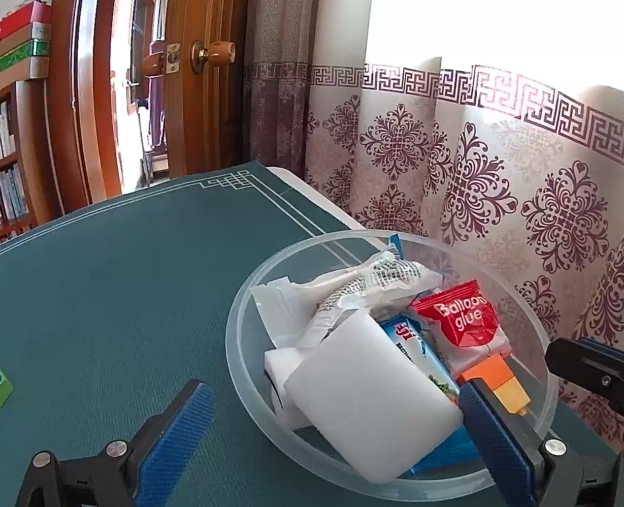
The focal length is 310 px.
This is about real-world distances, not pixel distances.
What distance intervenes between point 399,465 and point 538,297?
0.367m

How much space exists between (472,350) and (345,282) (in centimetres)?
9.8

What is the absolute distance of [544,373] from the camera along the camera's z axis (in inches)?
6.14

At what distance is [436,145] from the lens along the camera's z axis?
41.4 cm

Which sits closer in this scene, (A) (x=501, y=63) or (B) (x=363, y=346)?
(B) (x=363, y=346)

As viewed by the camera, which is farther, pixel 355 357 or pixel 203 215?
pixel 203 215

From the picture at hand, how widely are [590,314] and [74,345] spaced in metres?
0.442

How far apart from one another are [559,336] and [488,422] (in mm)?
347

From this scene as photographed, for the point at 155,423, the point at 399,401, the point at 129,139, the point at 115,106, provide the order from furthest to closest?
1. the point at 129,139
2. the point at 115,106
3. the point at 399,401
4. the point at 155,423

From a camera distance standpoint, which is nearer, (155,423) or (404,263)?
(155,423)

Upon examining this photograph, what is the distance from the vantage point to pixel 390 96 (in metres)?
0.485

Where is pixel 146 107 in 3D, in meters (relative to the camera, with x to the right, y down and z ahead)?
(-1.487, -1.340, 2.304)

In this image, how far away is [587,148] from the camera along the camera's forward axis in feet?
0.771

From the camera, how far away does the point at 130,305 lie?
9.33 inches

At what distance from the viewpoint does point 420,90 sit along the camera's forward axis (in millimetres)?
479

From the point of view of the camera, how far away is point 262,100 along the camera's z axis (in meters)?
0.766

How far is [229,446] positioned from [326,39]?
2.436ft

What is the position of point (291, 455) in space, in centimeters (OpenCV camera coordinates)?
(-1.1, 8.8, 11.7)

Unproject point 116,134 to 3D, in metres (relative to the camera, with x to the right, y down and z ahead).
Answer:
(-1.507, -0.955, 1.940)

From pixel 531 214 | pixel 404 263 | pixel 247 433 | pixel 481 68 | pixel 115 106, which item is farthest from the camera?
pixel 115 106

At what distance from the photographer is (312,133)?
2.363 ft

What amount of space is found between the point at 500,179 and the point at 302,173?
1.991 feet

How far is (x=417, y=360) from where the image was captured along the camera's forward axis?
166 mm
